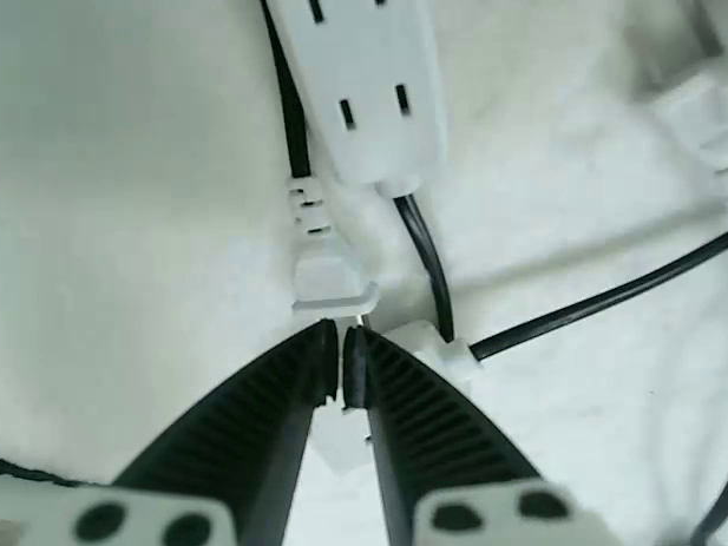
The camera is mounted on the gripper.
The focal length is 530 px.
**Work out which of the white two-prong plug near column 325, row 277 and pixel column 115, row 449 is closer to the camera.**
The white two-prong plug near column 325, row 277

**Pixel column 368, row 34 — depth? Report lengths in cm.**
10.9 cm

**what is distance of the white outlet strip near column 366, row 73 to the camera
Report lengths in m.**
0.114 m

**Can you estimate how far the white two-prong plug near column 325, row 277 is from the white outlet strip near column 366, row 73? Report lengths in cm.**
5.3 cm

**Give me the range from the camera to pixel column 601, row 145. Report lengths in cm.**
12.9 cm

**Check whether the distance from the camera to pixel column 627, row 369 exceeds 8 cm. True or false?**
True

